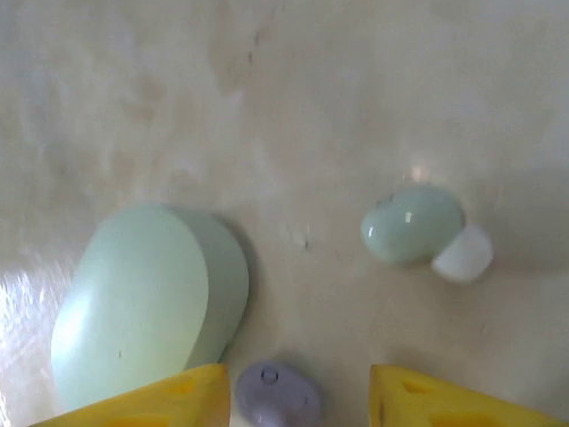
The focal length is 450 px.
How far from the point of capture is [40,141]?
0.527 feet

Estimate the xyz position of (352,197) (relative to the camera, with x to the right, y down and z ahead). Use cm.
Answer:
(1.7, -0.4, 11.0)

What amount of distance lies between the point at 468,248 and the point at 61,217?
13.0 centimetres

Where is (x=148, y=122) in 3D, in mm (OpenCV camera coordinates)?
(-42, -28, 140)

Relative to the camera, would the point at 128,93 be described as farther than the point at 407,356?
Yes

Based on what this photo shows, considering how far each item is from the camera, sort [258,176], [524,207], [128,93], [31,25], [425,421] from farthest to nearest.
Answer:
[31,25]
[128,93]
[258,176]
[524,207]
[425,421]

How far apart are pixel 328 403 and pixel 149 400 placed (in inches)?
1.98

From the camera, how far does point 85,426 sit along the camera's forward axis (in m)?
0.066

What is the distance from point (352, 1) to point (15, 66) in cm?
13.1

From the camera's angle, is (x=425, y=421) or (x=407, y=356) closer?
(x=425, y=421)

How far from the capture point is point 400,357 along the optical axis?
0.102 m

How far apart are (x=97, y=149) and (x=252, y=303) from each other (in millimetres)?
75

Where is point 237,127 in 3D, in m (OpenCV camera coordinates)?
(-0.013, -0.024, 0.126)

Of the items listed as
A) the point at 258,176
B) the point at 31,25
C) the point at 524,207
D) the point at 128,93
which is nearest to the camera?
the point at 524,207

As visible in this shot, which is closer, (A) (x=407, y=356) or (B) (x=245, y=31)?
(A) (x=407, y=356)

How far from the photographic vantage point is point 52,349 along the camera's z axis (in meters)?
0.118

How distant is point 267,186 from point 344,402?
0.190ft

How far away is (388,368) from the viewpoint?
3.38 inches

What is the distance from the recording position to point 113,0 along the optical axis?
0.151 m

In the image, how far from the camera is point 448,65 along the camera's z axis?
4.05 inches

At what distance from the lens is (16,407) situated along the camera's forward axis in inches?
6.14

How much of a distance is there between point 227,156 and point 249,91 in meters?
0.019

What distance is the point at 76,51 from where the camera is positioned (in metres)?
0.156
